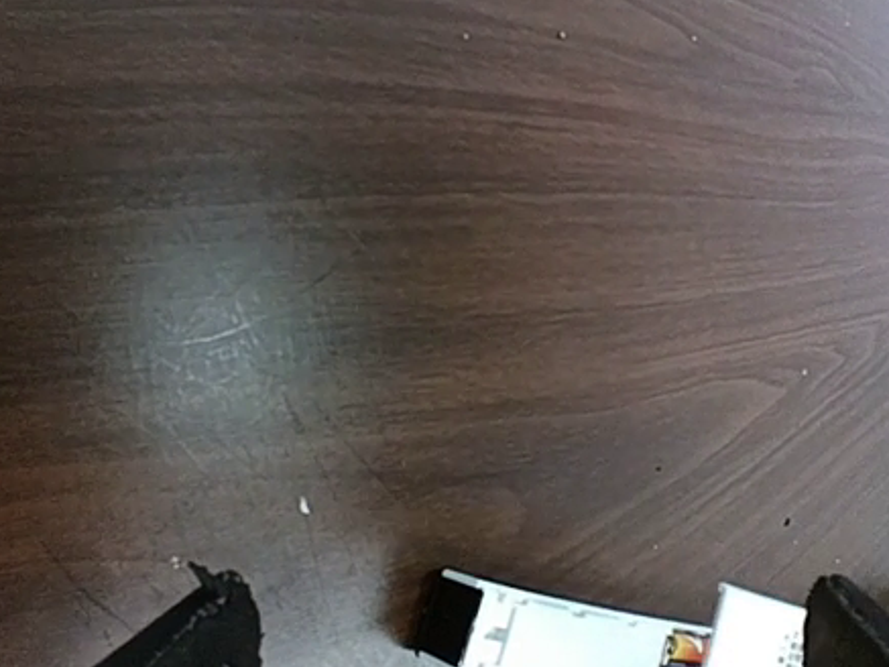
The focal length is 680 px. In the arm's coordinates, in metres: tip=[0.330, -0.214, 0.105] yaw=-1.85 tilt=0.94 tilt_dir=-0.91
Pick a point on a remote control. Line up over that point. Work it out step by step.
Remote control: pixel (609, 647)
Spot straight below the gripper: (296, 544)
Error right in the image ≈ 0.097 m
Error up in the image ≈ -0.038 m
Image right, in the arm's axes = (cos(yaw), sin(yaw)) = (cos(-1.85), sin(-1.85)) = (-0.276, -0.961)
Image up, in the arm's axes = (-sin(yaw), cos(yaw)) = (0.961, -0.276)
Move = error right × image right + error up × image up = 0.097 × (-0.276, -0.961) + (-0.038) × (0.961, -0.276) = (-0.063, -0.083) m
Target = tip + move = (0.330, -0.214) + (-0.063, -0.083) = (0.267, -0.297) m
Distance to move = √((-0.063)² + (-0.083)²) = 0.104 m
Lined up to begin with (within 0.02 m)? 0.104 ≥ 0.02, so no
